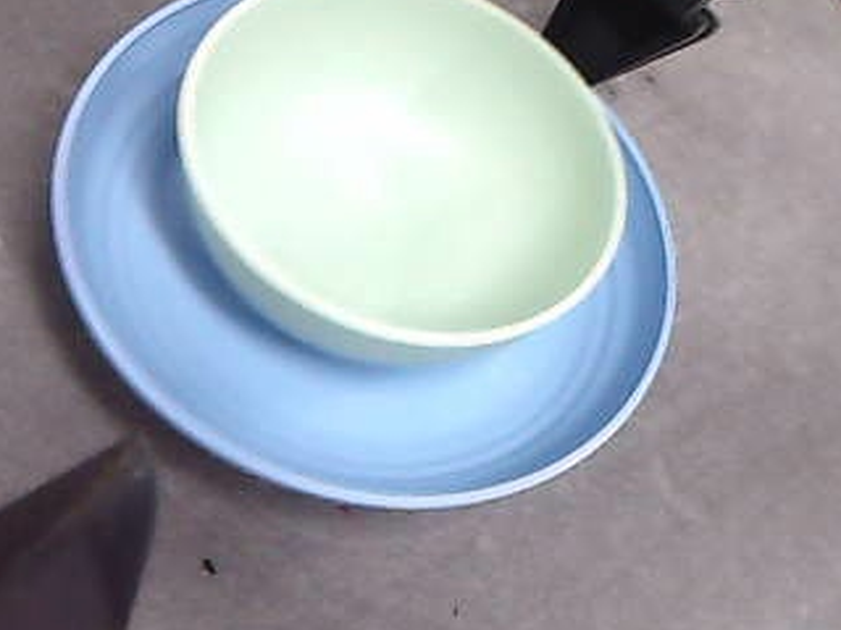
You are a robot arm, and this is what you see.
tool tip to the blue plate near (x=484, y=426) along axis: 23 centimeters
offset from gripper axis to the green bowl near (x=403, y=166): left 7 centimeters, then down 8 centimeters
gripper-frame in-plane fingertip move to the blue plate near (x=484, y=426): left 4 centimeters, then down 14 centimeters
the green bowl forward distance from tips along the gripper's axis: 30 centimeters
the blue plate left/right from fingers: left 4 centimeters
